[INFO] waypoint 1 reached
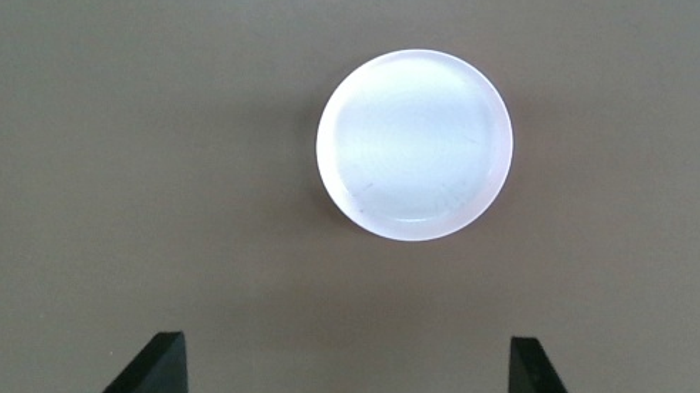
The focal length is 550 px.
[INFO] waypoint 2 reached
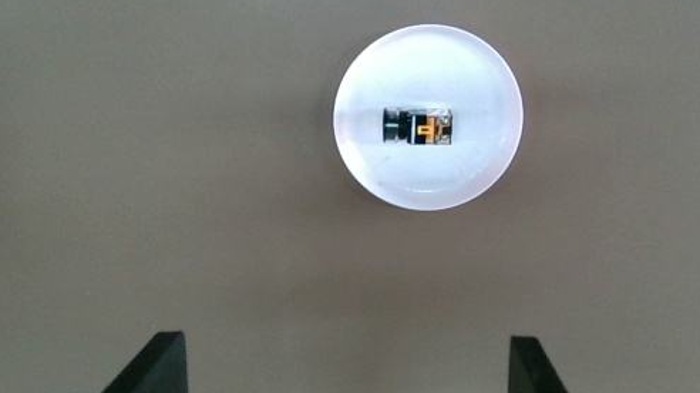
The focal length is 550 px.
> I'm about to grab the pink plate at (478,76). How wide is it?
18.7 centimetres
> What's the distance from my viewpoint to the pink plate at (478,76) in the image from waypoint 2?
54.4 centimetres
